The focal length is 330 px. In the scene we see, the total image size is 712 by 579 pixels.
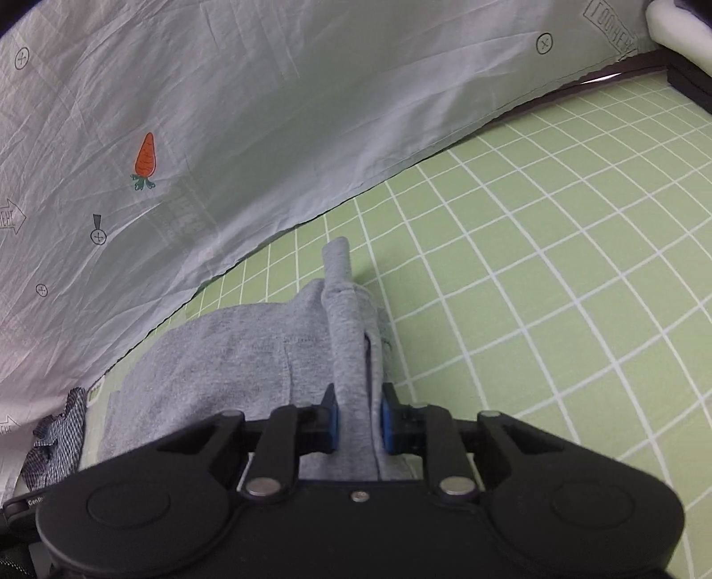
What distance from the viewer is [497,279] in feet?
0.68

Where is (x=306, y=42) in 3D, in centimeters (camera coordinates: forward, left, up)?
(22.9, 5.3, 24.7)

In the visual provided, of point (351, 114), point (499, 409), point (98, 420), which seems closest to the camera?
point (499, 409)

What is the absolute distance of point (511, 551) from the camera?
1.50 inches

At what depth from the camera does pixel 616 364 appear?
0.458 feet

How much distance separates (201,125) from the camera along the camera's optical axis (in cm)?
27.6

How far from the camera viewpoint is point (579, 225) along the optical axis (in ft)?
0.64

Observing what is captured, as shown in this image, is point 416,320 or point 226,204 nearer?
point 416,320

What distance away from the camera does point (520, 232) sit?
218 millimetres

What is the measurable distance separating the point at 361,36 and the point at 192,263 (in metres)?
0.34

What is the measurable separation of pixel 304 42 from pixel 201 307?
325 millimetres

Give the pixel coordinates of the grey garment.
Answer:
(249, 352)

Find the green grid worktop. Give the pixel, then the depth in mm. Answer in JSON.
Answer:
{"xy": [556, 312], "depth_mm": 174}

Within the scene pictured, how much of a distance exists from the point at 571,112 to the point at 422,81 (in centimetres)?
16.9

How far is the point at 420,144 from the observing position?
31.6 centimetres

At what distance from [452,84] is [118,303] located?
54.8 cm

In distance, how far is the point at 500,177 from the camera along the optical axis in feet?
0.85

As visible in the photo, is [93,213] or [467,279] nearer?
[467,279]

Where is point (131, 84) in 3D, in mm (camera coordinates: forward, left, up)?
(216, 237, 231)
